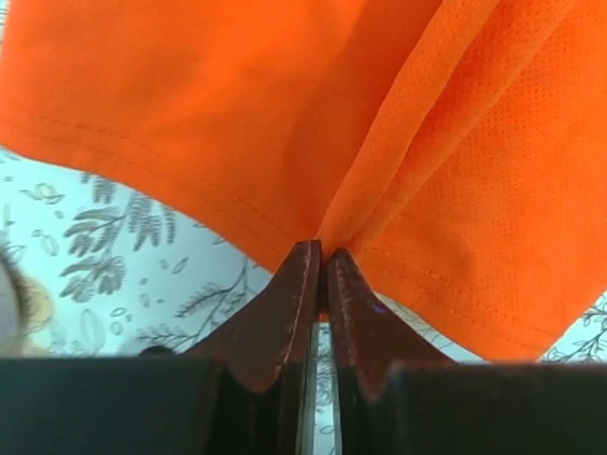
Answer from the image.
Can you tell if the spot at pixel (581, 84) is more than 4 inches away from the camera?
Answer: Yes.
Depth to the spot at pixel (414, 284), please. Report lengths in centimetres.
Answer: 17.8
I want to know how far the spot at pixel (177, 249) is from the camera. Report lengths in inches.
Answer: 8.2
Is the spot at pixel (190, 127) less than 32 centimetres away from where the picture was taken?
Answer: Yes.
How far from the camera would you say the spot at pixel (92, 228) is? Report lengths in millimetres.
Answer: 210
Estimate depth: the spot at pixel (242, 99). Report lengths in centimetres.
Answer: 16.7
